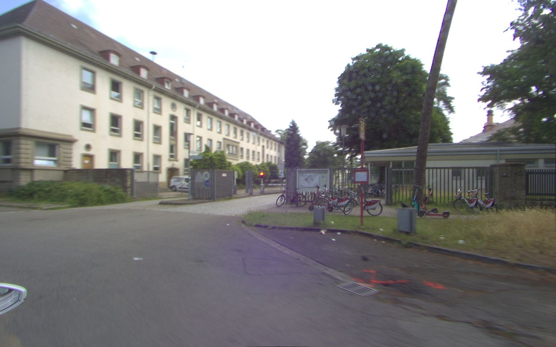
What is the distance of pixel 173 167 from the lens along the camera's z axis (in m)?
37.7

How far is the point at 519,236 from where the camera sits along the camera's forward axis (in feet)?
22.1

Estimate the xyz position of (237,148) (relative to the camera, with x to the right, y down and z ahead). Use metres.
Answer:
(-7.89, -5.67, 54.93)

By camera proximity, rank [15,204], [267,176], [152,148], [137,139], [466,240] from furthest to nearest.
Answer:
[267,176], [152,148], [137,139], [15,204], [466,240]

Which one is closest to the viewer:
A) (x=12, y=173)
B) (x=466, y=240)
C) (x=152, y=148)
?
(x=466, y=240)

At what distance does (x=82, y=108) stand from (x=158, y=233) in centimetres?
2368

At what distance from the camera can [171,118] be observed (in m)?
36.9

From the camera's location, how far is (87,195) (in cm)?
1856

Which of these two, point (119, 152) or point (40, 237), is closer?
point (40, 237)

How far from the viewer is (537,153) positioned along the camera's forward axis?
2087 centimetres

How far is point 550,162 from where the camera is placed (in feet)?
67.9

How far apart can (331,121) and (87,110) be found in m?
27.1

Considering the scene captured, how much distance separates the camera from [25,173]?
21.5m

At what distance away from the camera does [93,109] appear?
88.3ft

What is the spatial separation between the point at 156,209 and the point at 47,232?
6.26m

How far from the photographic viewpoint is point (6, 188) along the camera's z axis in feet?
71.6

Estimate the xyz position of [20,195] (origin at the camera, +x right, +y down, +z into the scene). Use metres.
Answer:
(-17.89, 1.08, 19.71)

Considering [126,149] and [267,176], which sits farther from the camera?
[267,176]

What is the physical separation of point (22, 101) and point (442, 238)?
92.9 feet

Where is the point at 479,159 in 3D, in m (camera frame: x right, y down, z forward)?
(15.61, -1.47, 22.08)

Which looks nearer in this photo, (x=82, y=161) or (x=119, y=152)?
(x=82, y=161)

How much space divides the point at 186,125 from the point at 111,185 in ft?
68.8

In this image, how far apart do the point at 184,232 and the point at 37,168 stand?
21.0 meters
